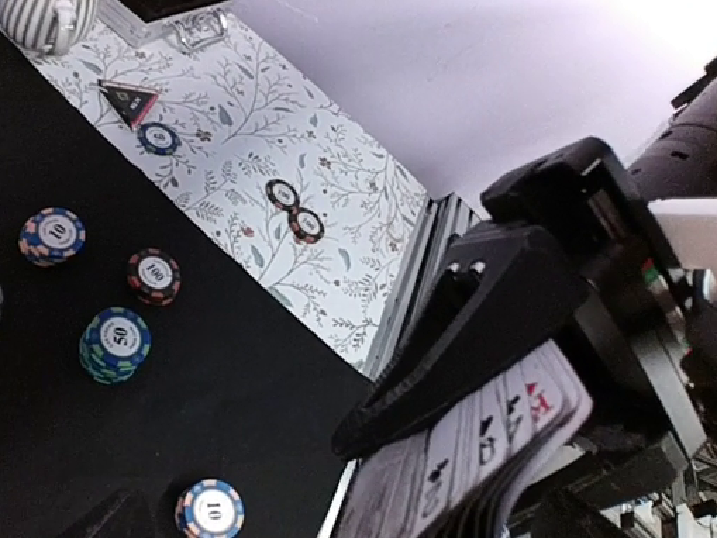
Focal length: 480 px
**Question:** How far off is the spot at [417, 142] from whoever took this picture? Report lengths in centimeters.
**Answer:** 73.2 cm or so.

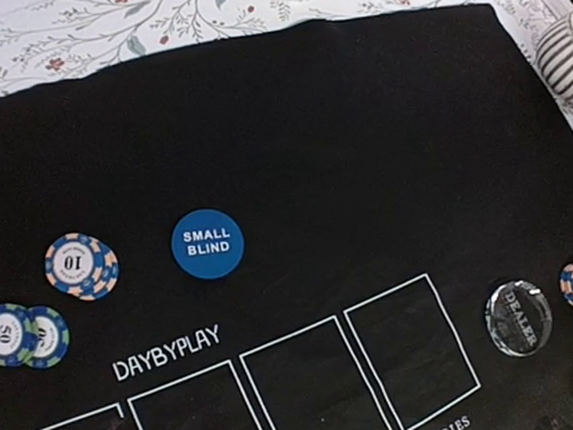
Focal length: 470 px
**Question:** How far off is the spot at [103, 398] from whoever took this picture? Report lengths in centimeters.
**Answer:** 26.4 cm or so.

